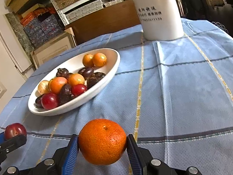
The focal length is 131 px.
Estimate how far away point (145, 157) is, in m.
0.084
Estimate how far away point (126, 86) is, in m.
0.243
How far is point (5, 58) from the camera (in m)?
1.105
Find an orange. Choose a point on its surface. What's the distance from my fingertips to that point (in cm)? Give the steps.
Where the fingertips would meet: at (104, 140), depth: about 12.9 cm
Orange: at (102, 141), depth: about 10.6 cm
Ahead = object depth - fingertip depth = 10.6 - 12.9 = -2.3 cm
Right of the fingertips: about -0.2 cm
Down from the fingertips: about -0.5 cm
Distance = sqrt(ahead^2 + right^2 + down^2) = sqrt((-2.3)^2 + (-0.2)^2 + (-0.5)^2) = 2.4 cm
